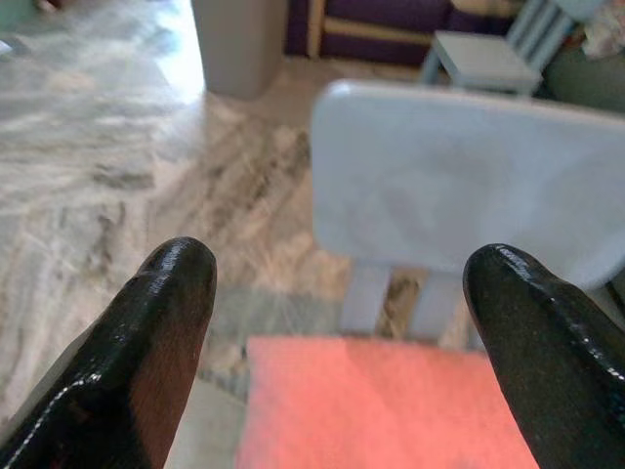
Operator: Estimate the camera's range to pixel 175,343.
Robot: The range from the camera to pixel 175,343 is 2.9 inches.
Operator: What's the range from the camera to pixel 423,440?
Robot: From where the picture was taken, pixel 423,440 is about 15.9 inches away.
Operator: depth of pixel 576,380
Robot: From where the picture was taken, pixel 576,380 is about 2.5 inches away.
